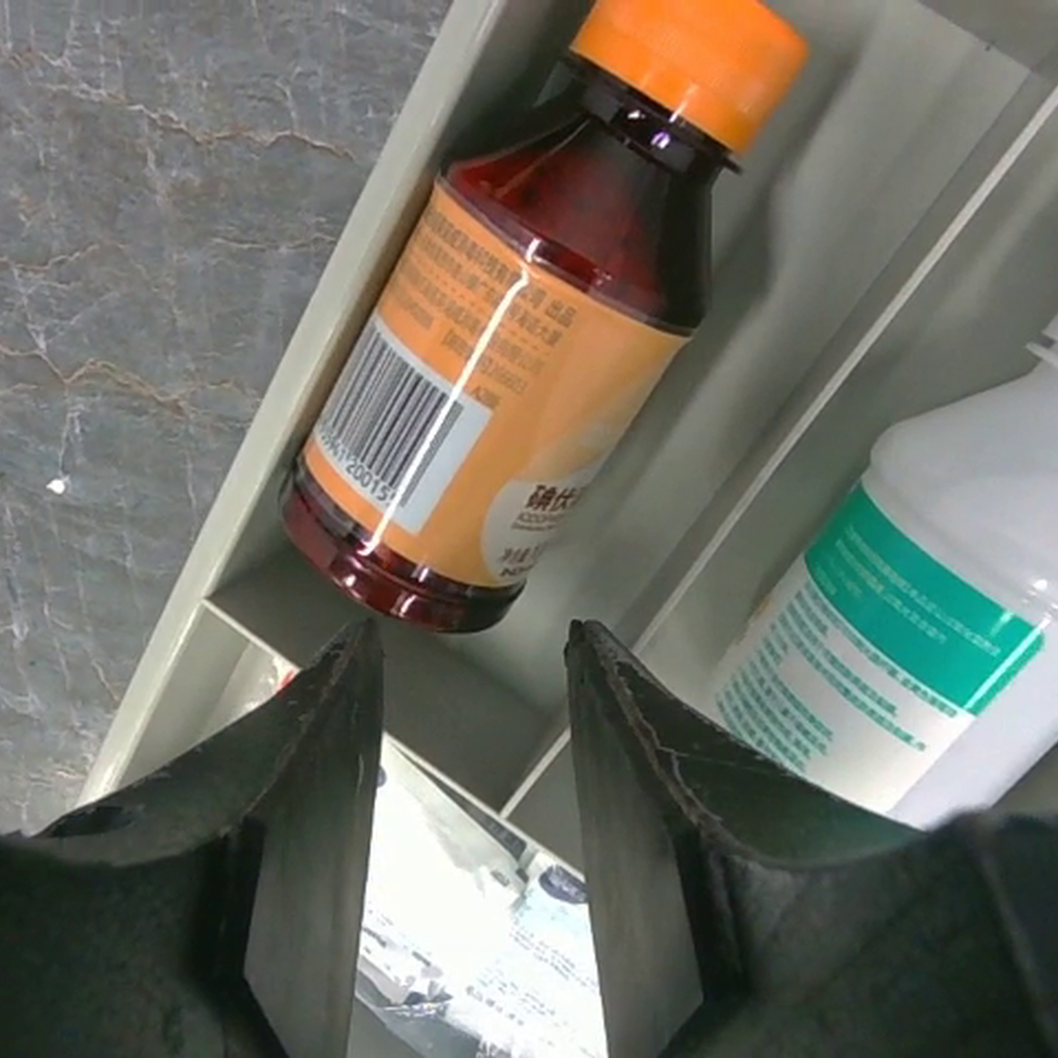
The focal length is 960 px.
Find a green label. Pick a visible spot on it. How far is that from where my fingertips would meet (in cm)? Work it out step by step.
Where the fingertips would meet: pixel (474, 639), depth: about 15.0 cm
Green label: pixel (953, 644), depth: about 12.3 cm
Forward = object depth - fingertip depth = 12.3 - 15.0 = -2.7 cm
Right of the fingertips: about 6.3 cm
Down from the fingertips: about -0.2 cm
Total distance = sqrt(forward^2 + right^2 + down^2) = sqrt((-2.7)^2 + 6.3^2 + (-0.2)^2) = 6.9 cm
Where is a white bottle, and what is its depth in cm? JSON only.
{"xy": [986, 589], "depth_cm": 12.1}
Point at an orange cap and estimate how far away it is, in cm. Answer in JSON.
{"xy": [706, 54], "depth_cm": 11.9}
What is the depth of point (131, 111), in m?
0.185
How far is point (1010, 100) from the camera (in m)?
0.140
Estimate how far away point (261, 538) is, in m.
0.183
